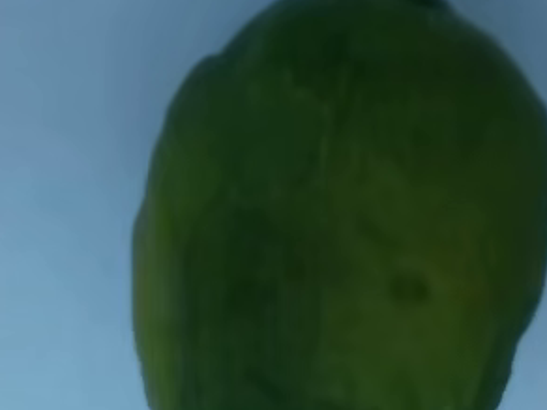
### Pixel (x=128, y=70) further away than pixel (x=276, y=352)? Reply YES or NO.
YES

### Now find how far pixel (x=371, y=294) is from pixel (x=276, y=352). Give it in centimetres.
1.3

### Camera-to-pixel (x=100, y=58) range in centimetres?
19.5

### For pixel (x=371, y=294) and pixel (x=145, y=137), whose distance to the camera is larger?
pixel (x=145, y=137)

